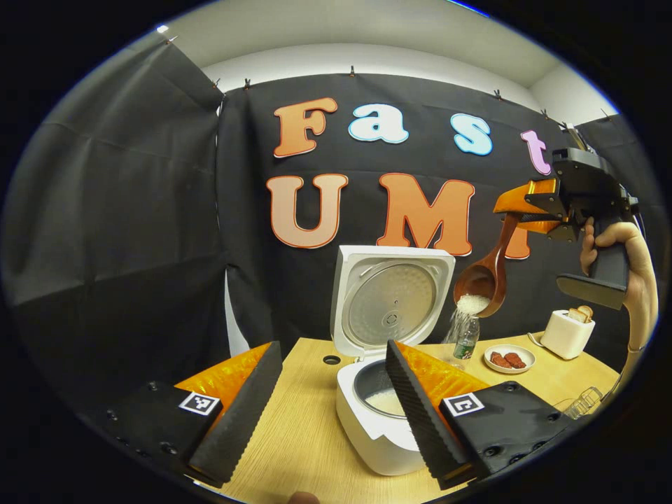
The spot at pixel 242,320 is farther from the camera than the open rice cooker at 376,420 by 27.0 inches.
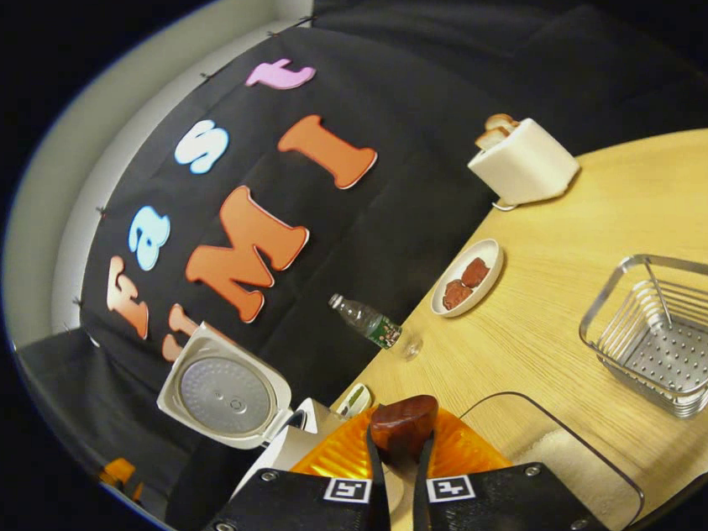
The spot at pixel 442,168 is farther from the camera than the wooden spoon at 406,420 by 25.7 inches.
